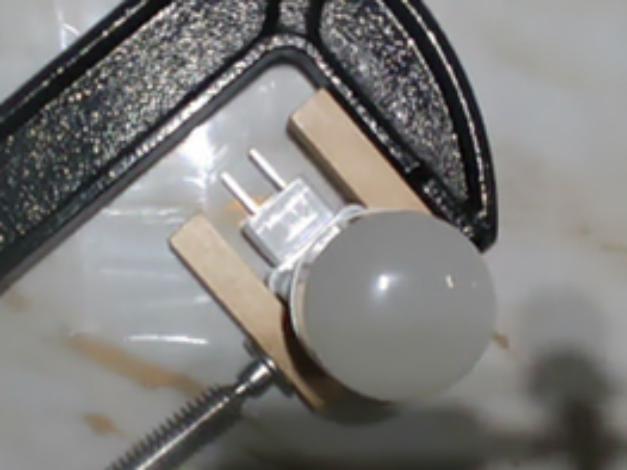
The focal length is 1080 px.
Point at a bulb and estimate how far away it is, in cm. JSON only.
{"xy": [392, 294], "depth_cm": 26.5}
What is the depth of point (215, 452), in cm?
37.7
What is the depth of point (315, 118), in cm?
35.1
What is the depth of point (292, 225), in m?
0.36
